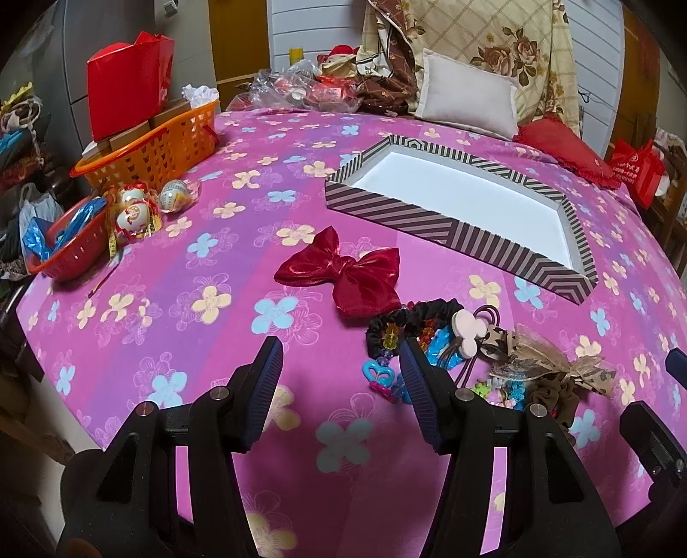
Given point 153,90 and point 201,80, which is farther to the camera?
point 201,80

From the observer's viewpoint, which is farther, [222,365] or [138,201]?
[138,201]

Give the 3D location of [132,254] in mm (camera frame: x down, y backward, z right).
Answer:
(-35, -268, -271)

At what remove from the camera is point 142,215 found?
0.28 m

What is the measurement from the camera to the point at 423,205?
314 mm

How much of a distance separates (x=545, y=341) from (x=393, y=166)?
0.34m

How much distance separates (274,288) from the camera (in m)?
0.23

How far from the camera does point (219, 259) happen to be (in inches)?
10.04

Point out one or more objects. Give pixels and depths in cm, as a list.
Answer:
- red bow [344, 273]: 20.9 cm
- pink flowered cloth [172, 266]: 25.0 cm

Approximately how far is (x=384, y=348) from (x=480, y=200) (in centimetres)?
28.3

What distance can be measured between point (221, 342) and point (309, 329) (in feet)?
0.24

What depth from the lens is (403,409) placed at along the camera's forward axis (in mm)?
157

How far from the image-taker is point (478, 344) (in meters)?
0.17

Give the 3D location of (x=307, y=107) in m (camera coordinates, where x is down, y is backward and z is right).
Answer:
(-0.583, -0.745, -0.109)

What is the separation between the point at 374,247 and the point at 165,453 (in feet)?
0.79

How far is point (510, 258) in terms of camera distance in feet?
0.74

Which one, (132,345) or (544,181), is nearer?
(132,345)

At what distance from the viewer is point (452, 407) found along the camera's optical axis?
0.236 feet
